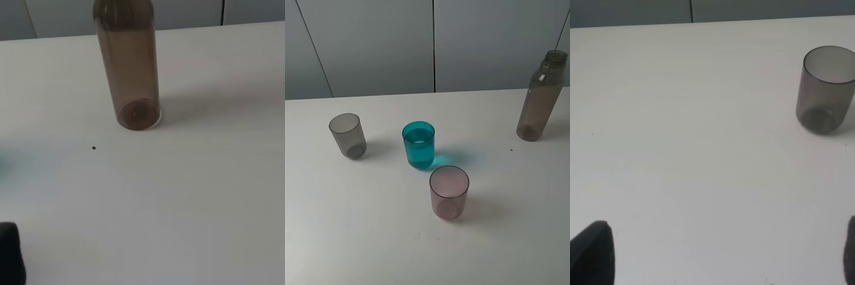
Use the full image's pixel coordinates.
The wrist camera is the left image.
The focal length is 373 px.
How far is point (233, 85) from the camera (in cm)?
53.7
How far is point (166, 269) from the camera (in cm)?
36.8
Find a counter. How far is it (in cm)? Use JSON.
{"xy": [234, 173], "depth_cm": 43.5}
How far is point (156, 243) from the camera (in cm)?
38.6
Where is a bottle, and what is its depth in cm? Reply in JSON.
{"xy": [127, 58], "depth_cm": 40.1}
